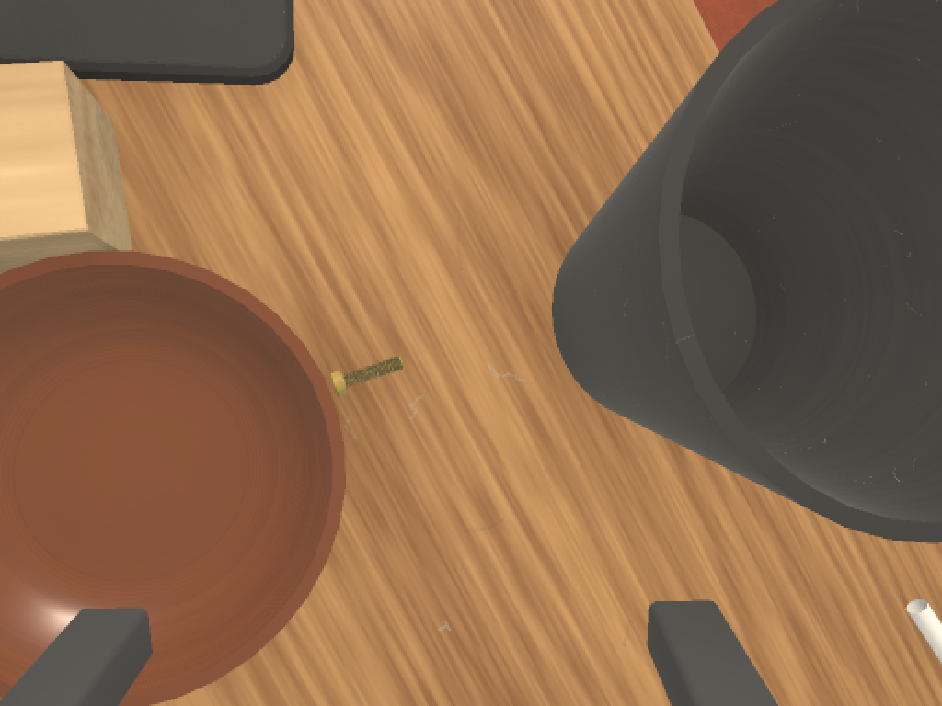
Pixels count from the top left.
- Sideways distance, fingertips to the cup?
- My estimate is 94 mm right.
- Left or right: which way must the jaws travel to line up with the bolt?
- Pretty sure it's left.
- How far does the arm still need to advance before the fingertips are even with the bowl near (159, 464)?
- Approximately 61 mm.
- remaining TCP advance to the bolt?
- About 74 mm.
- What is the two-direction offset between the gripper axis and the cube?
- The move is 70 mm left and 71 mm up.
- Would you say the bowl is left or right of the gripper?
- Left, judging by the image.
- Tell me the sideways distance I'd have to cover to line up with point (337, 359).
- Just about 22 mm left.
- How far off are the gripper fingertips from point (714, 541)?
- I'd put it at 117 mm.
